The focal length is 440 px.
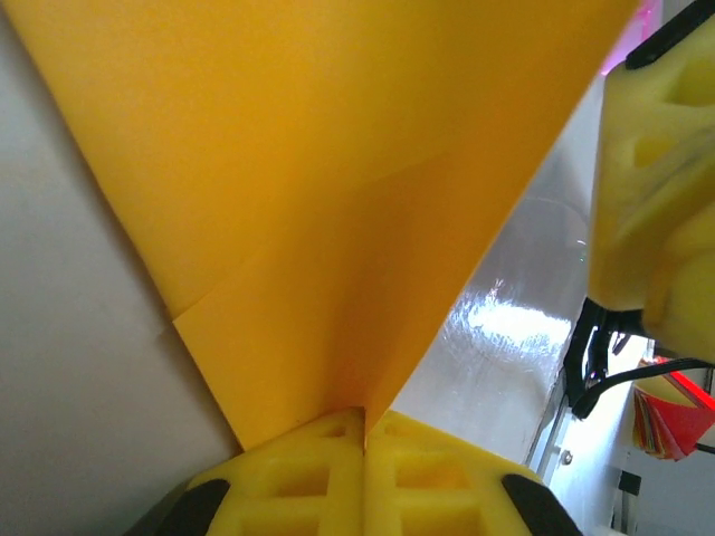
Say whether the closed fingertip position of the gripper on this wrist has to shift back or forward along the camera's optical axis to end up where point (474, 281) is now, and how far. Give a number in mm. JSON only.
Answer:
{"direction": "forward", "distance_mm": 52}

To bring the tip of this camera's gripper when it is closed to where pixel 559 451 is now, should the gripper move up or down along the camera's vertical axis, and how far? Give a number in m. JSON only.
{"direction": "down", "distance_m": 0.086}

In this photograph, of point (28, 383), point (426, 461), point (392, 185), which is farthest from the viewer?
point (392, 185)

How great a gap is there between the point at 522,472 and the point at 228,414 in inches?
1.84

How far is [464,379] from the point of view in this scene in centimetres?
15.0

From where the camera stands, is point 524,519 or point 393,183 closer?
point 524,519

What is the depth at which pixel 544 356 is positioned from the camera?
0.232m

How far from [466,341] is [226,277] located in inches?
3.95

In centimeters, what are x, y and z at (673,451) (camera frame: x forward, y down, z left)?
(65.5, 27.8, -47.5)

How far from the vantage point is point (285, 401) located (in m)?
0.080

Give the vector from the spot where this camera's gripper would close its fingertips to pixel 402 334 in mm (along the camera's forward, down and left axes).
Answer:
(0, -21, -8)

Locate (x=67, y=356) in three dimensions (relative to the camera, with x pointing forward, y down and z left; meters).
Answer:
(0.053, 0.011, 0.035)

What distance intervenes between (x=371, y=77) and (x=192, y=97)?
3.8cm

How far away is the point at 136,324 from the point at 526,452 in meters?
0.226

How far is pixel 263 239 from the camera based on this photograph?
2.80 inches

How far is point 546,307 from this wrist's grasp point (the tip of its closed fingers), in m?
0.159

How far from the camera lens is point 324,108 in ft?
0.252

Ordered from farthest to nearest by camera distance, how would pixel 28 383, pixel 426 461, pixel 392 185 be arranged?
1. pixel 392 185
2. pixel 426 461
3. pixel 28 383

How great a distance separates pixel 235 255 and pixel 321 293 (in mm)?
20

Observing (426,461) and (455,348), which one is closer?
(426,461)

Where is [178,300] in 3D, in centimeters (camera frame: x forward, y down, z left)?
(6.3, 0.5, 2.6)

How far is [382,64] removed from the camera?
0.281 feet

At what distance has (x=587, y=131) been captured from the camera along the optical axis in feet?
0.776

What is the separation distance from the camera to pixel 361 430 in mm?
79

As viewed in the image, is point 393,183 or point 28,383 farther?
point 393,183

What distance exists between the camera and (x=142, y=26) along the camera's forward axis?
5.3 cm
